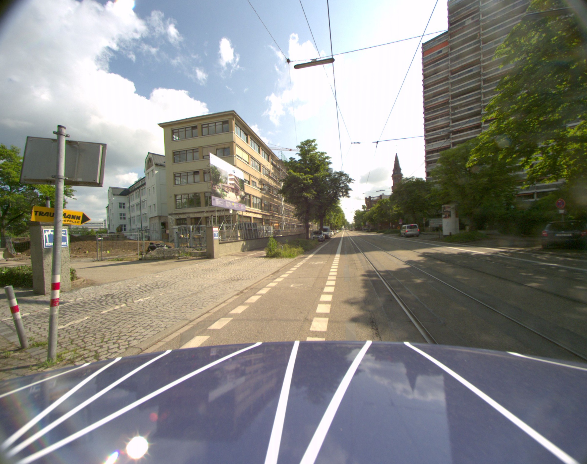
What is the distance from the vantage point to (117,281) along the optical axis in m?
8.06

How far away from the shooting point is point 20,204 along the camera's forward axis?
75.0ft

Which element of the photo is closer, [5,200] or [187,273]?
[187,273]

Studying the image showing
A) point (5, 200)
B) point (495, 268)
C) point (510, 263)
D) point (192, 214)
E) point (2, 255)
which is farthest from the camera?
point (192, 214)

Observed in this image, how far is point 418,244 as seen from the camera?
18.4m

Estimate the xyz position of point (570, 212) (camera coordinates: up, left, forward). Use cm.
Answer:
(146, -2065, 1550)

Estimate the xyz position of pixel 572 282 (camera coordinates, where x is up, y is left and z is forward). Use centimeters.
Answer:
(-129, -719, 534)

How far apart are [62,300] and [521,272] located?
13507 mm

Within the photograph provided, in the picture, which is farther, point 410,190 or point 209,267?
point 410,190

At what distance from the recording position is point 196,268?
10.5 metres

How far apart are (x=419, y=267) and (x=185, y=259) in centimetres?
1282

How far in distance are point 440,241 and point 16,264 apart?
35625 millimetres

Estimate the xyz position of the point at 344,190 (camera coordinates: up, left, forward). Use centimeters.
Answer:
(626, -775, 3204)

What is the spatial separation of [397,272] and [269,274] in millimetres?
4954

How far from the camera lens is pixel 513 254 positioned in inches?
425

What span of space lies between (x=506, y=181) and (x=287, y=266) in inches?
869

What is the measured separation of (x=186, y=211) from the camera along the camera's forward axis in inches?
1457

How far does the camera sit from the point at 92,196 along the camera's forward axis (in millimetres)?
3186

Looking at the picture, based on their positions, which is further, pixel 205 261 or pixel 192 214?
pixel 192 214

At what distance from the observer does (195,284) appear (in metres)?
7.55

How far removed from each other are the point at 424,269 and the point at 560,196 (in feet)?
55.8

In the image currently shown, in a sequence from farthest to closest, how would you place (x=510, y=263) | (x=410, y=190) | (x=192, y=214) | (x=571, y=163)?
(x=410, y=190) → (x=192, y=214) → (x=571, y=163) → (x=510, y=263)

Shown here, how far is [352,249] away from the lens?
16336 mm
